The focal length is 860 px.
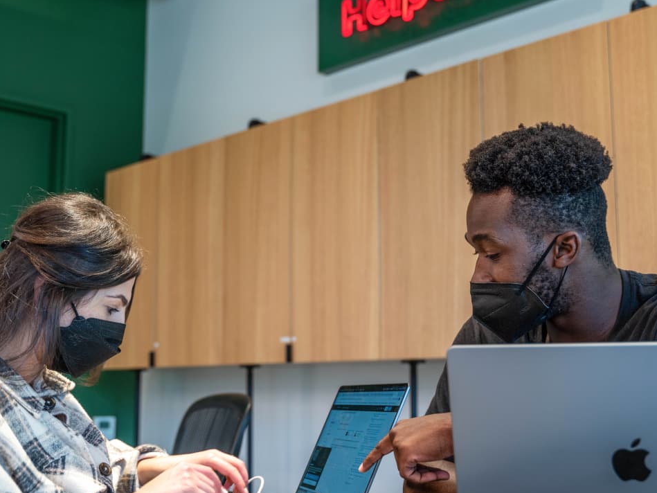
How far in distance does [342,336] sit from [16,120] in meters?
2.34

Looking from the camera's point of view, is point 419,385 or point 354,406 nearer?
point 354,406

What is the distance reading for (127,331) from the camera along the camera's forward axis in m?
4.19

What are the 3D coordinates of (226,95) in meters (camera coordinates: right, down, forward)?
(-0.54, -0.79, 4.53)

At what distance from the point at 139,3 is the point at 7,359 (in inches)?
163

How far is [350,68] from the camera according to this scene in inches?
152

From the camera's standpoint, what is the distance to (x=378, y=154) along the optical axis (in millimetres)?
3126

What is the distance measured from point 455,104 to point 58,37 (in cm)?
263

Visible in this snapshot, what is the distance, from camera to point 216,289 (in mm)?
3736

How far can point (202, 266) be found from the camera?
3823mm

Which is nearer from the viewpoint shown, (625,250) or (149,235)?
(625,250)

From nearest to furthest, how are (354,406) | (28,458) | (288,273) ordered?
1. (28,458)
2. (354,406)
3. (288,273)

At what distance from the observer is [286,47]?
4.21 meters

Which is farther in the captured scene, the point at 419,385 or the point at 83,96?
the point at 83,96

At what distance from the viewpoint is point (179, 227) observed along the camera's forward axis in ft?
13.1

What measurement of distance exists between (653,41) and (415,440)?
5.63 feet

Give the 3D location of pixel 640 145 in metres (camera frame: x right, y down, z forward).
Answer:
(0.87, -0.28, 2.41)

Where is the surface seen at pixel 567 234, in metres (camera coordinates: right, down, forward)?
(0.39, -0.02, 1.42)

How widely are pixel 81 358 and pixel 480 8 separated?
94.4 inches

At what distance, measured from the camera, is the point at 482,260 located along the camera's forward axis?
1475mm

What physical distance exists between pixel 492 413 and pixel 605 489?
129mm

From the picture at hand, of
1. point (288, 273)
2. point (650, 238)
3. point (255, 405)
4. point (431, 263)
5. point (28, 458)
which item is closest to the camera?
point (28, 458)

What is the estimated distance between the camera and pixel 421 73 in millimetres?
3555
